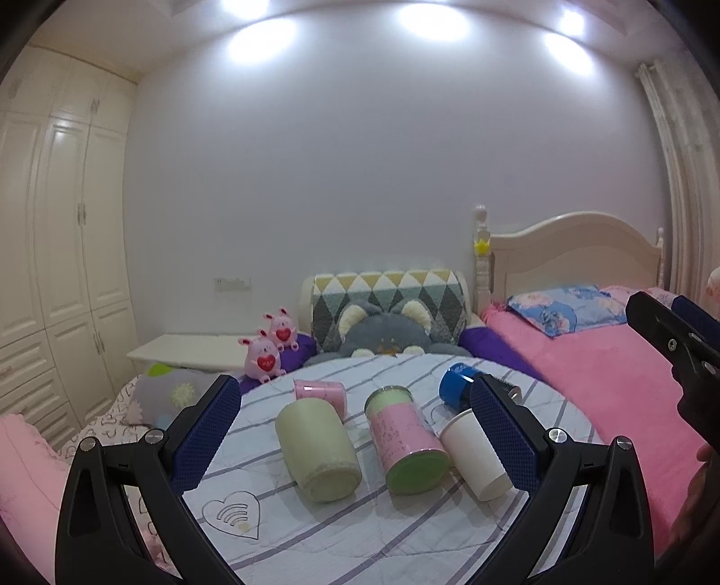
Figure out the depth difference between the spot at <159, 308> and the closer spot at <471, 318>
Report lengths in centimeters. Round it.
The spot at <159, 308> is farther by 32 centimetres.

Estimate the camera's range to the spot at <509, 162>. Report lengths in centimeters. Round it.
Looks like 114 centimetres.

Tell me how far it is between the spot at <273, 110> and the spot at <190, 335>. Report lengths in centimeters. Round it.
~141 centimetres

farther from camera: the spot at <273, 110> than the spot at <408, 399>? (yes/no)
Yes.

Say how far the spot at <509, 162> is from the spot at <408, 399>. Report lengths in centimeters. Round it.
It's about 136 centimetres.

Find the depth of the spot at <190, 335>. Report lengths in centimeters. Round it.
I'd say 152 centimetres.

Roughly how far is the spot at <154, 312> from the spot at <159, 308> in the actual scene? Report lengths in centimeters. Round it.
I'd say 7 centimetres.

